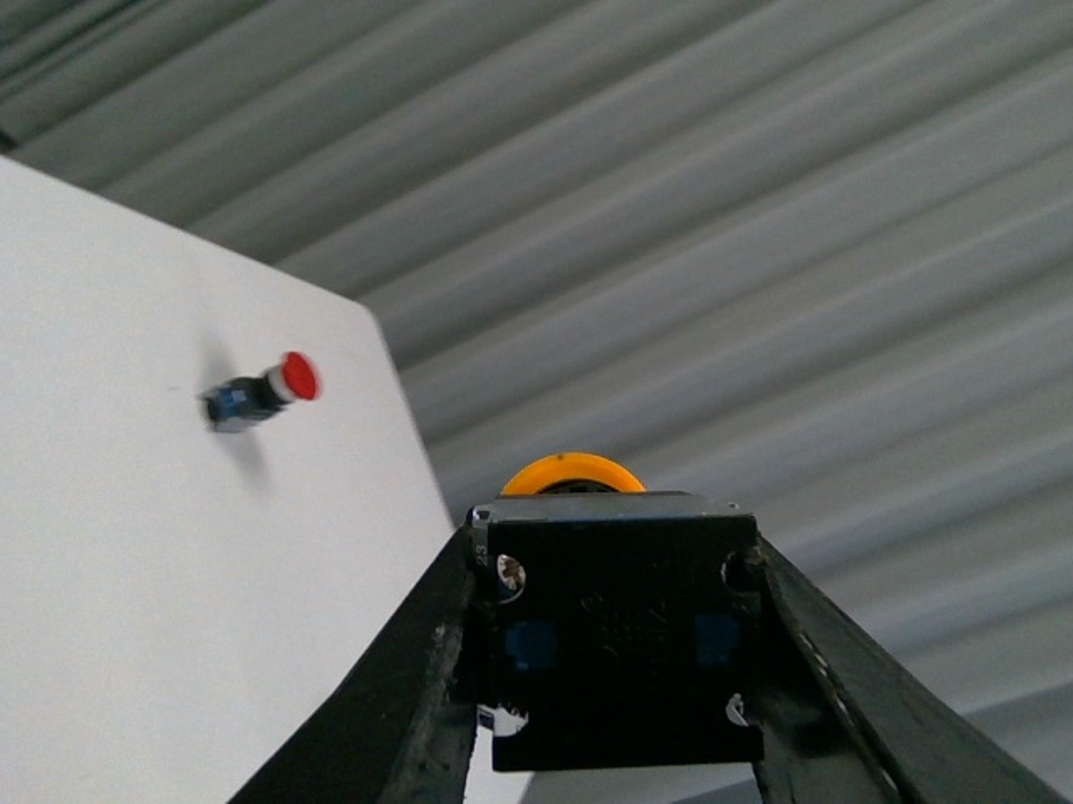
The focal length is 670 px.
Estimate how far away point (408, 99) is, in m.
1.009
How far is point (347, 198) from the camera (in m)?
1.036
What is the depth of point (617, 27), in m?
0.950
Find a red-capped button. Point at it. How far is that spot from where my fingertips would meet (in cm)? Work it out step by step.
Where the fingertips would meet: pixel (595, 552), depth ≈ 10.2 cm
Red-capped button: pixel (299, 376), depth ≈ 48.1 cm
Ahead = object depth - fingertip depth = 48.1 - 10.2 = 37.9 cm
Right of the fingertips ≈ -17.9 cm
Down from the fingertips ≈ -4.7 cm
Straight-line distance = √(ahead² + right² + down²) = √(37.9² + (-17.9)² + (-4.7)²) = 42.2 cm
